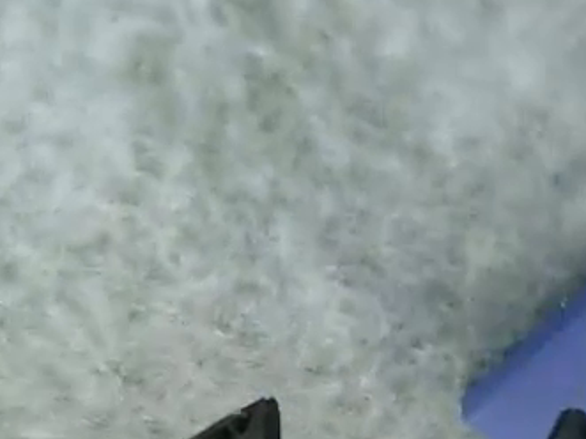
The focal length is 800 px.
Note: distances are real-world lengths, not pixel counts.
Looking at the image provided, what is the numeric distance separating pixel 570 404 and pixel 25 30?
11.1 cm

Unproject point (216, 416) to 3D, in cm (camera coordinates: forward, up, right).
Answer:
(15.7, -3.9, -1.5)

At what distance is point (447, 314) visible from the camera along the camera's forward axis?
14.3 centimetres

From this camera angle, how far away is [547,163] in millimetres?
131

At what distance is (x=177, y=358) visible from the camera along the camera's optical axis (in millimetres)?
153

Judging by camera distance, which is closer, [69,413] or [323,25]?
[323,25]

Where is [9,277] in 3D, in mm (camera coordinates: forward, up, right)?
(151, -11, -52)

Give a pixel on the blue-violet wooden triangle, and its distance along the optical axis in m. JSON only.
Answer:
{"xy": [581, 354], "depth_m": 0.134}

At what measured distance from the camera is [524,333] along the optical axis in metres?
0.14

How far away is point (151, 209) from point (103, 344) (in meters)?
0.03

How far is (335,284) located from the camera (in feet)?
0.47

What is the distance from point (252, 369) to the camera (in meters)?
0.15

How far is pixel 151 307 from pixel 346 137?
0.05 metres

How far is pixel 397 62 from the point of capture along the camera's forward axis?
12.8 centimetres

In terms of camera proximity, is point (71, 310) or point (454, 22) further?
point (71, 310)

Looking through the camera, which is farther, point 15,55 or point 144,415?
point 144,415

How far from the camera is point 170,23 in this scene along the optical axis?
5.13 inches

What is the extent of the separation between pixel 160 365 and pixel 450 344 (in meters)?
0.06
